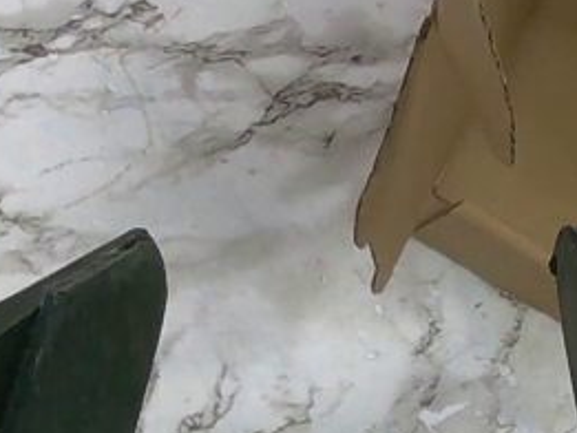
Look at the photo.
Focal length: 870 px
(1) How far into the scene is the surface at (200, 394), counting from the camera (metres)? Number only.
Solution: 0.312
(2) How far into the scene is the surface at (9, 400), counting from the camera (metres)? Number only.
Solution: 0.096
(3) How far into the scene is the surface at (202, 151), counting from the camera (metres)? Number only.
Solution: 0.328
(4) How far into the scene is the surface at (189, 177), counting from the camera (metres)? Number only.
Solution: 0.325
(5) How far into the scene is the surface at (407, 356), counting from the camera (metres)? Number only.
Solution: 0.325
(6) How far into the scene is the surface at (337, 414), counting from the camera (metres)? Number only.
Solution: 0.317
